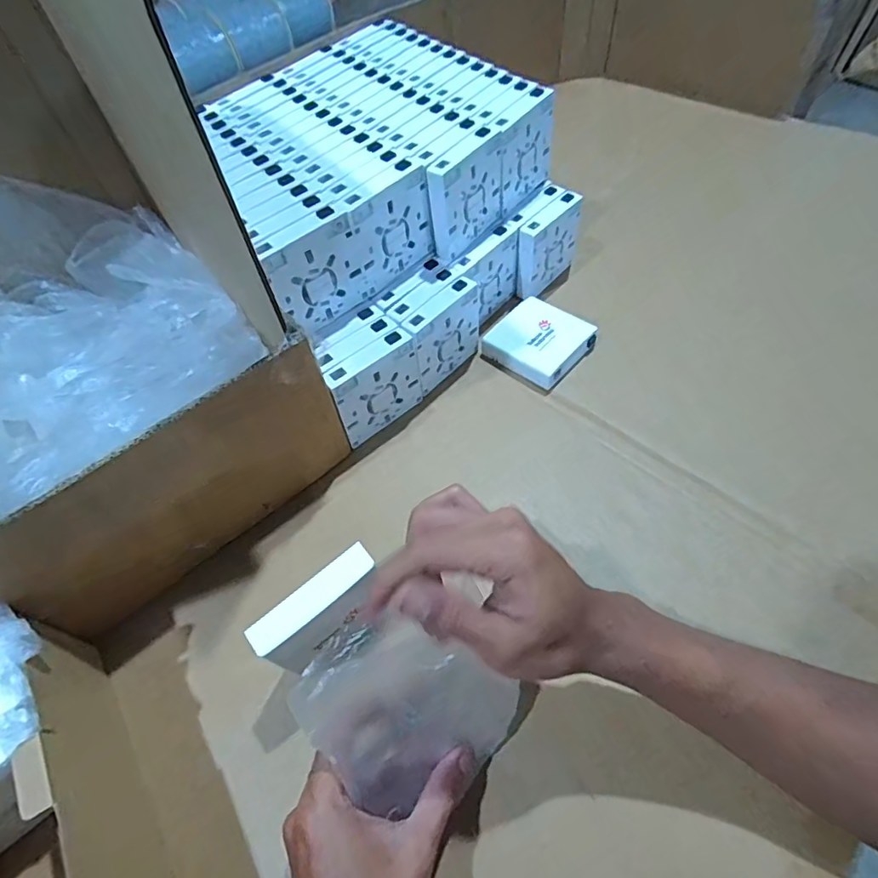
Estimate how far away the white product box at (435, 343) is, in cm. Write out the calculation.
Edge pixels: (467, 278), (423, 395)
True size ≈ 12.1 cm
Apparent size = √((467 - 423)² + (395 - 278)²) = 125 px
Focal length ≈ 520 px
Distance = focal length × true size / apparent size = 520 × 12.1 / 125 = 50.3 cm
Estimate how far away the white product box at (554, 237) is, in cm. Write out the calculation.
Edge pixels: (554, 199), (540, 295)
True size ≈ 10.7 cm
Apparent size = √((554 - 540)² + (295 - 199)²) = 97 px
Distance = focal length × true size / apparent size = 520 × 10.7 / 97 = 57.4 cm
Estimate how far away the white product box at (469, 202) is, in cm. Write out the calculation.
Edge pixels: (496, 125), (447, 264)
True size ≈ 13.8 cm
Apparent size = √((496 - 447)² + (264 - 125)²) = 147 px
Distance = focal length × true size / apparent size = 520 × 13.8 / 147 = 48.8 cm
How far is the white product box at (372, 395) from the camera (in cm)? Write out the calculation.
Edge pixels: (337, 408), (417, 362)
True size ≈ 8.5 cm
Apparent size = √((417 - 337)² + (408 - 362)²) = 92 px
Distance = focal length × true size / apparent size = 520 × 8.5 / 92 = 48.0 cm
